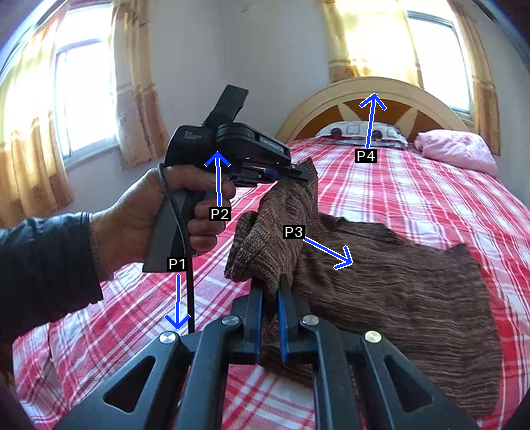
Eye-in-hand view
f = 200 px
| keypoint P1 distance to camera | 21 cm |
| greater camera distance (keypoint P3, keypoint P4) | keypoint P4 |
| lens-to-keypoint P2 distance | 16 cm |
